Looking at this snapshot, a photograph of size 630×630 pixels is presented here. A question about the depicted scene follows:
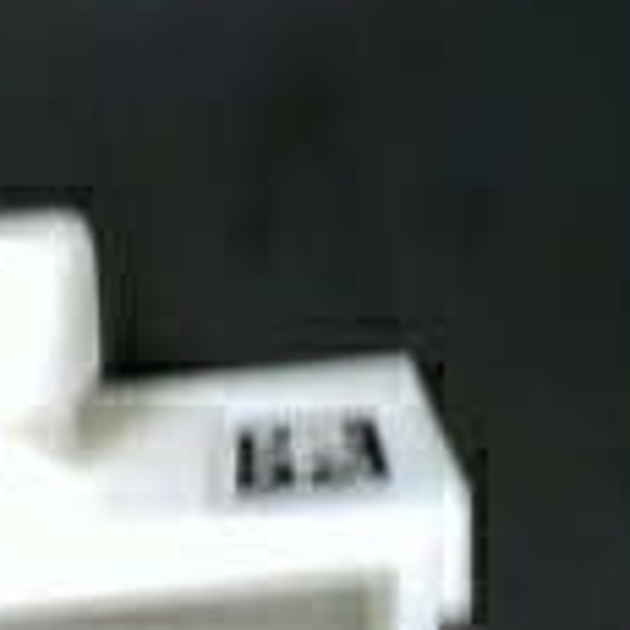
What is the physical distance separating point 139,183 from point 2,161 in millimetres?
21

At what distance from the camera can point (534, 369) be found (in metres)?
0.14

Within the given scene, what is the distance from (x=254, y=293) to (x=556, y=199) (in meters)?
0.05

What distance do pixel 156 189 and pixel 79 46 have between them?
0.054 feet

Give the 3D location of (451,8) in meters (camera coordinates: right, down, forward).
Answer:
(0.021, -0.026, 0.133)

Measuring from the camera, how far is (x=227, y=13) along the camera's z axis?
5.15 inches

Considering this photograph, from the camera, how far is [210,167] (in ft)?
0.44

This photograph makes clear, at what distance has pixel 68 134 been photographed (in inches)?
5.19

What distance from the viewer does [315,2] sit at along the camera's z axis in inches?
5.18

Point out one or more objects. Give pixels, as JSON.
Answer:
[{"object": "knob", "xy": [19, 320]}]

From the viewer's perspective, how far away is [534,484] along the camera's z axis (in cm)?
14.3

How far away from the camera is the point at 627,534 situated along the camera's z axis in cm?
14.5

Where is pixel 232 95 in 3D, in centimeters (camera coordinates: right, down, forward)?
(-1.3, -1.9, 13.2)

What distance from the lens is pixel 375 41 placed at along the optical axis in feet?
0.44
